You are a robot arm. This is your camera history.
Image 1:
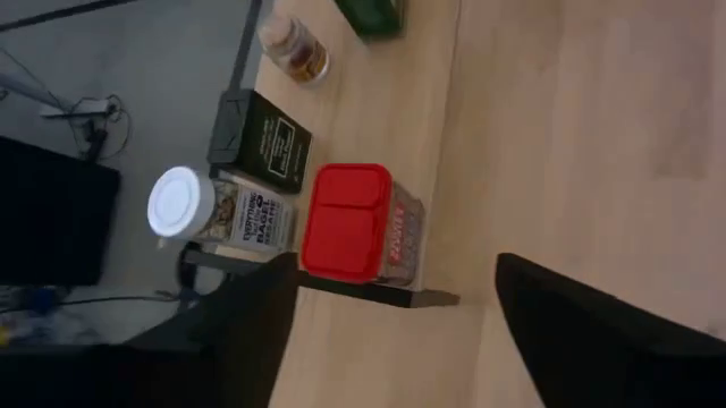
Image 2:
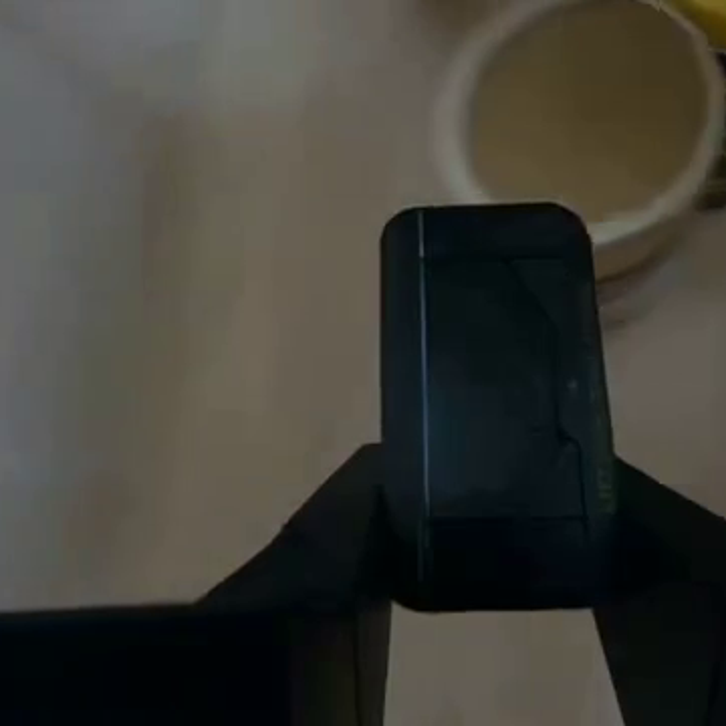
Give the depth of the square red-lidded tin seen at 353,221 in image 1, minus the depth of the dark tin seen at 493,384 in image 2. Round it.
11 cm.
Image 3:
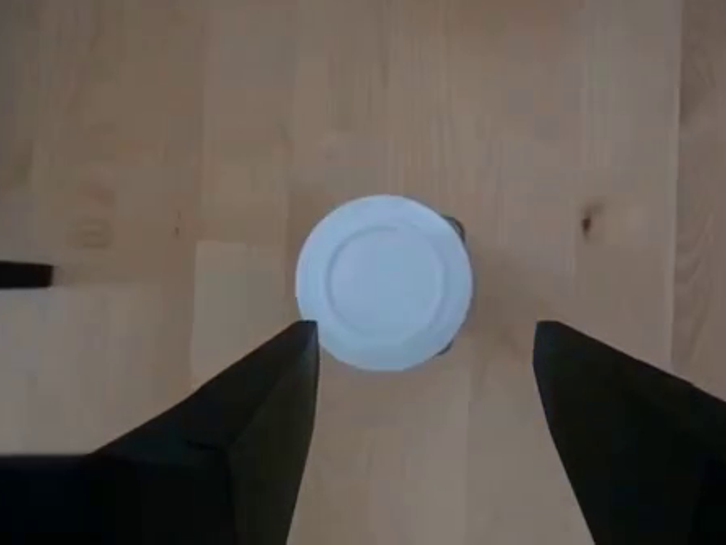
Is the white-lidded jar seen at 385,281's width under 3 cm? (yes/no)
No.
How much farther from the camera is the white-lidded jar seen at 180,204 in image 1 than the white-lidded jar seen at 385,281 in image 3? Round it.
9 cm.
